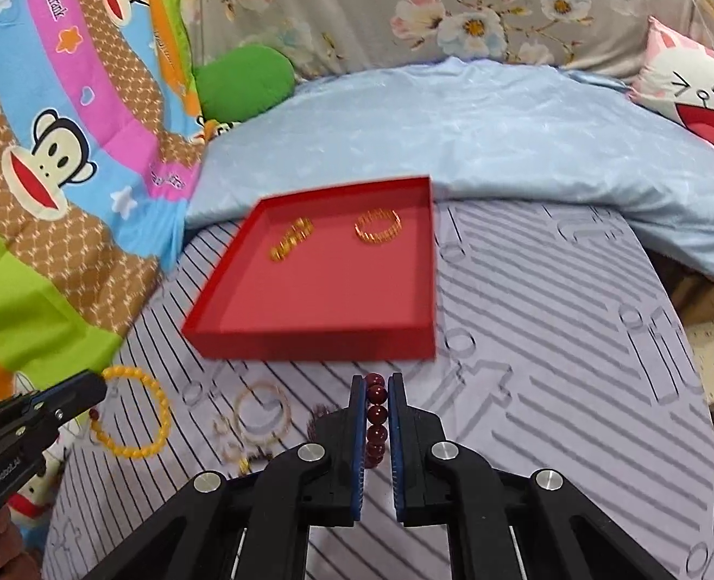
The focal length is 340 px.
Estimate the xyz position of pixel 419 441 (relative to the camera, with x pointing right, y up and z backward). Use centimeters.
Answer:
(1.6, -3.8, -7.8)

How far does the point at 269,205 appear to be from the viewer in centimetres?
47.0

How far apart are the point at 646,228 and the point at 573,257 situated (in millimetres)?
193

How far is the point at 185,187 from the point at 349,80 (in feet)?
2.22

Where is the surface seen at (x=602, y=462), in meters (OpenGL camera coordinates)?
(0.178, -0.125, -0.172)

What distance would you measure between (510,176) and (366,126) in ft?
1.11

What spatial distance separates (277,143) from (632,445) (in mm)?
760

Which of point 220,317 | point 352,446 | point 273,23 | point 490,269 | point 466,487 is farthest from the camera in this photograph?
point 273,23

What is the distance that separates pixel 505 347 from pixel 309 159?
0.45m

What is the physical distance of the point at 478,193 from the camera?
410mm

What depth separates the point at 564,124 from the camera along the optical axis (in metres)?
0.51

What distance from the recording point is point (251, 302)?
38.3 cm

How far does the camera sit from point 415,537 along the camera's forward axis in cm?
18.1

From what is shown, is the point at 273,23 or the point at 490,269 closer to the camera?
the point at 490,269

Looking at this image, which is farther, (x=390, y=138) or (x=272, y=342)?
(x=390, y=138)

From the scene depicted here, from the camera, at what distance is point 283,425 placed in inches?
10.47

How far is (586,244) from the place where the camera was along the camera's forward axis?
32.6 centimetres

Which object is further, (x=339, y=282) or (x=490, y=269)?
(x=339, y=282)

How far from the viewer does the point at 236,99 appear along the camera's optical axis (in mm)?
888

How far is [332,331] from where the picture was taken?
261mm

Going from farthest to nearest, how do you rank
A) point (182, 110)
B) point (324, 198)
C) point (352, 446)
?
point (182, 110) > point (324, 198) > point (352, 446)

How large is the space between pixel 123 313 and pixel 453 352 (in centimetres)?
46.2

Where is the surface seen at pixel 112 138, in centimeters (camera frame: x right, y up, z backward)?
(-50.0, 31.0, -49.7)
